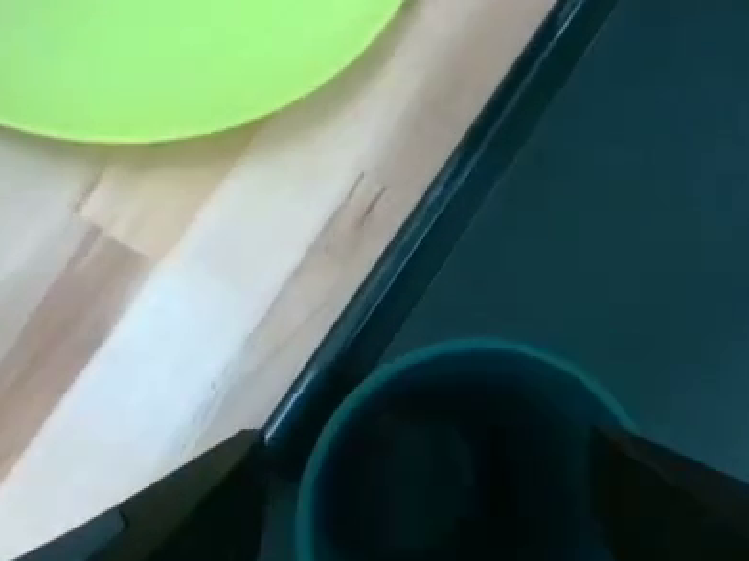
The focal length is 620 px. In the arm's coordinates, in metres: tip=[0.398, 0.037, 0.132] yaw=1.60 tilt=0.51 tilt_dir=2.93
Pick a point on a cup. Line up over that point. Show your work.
Cup: at (422, 516)
Going straight down, the gripper lands at: (353, 447)
Error right in the image ≈ 0.026 m
Error up in the image ≈ -0.026 m
Image right, in the arm's axes = (cos(yaw), sin(yaw)) = (cos(1.60), sin(1.60)) = (-0.029, 1.000)
Image up, in the arm's axes = (-sin(yaw), cos(yaw)) = (-1.000, -0.029)
Move = error right · image right + error up · image up = 0.026 · (-0.029, 1.000) + (-0.026) · (-1.000, -0.029) = (0.025, 0.027) m
Target = tip + move = (0.398, 0.037) + (0.025, 0.027) = (0.423, 0.064) m
Length of the move = √(0.025² + 0.027²) = 0.037 m
Lined up already (within 0.02 m)? 0.037 ≥ 0.02, so no
